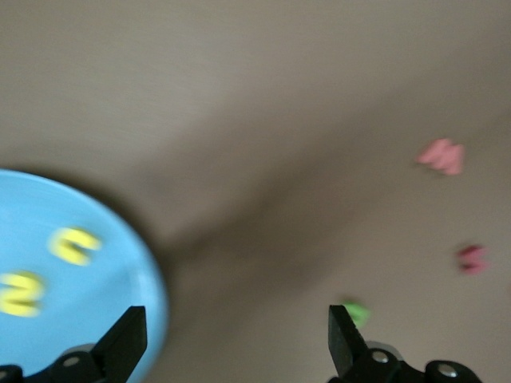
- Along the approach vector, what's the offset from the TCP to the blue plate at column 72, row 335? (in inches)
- 2.6 inches
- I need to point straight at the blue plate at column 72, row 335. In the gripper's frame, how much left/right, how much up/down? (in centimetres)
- 13.2 centimetres left, 5.2 centimetres down
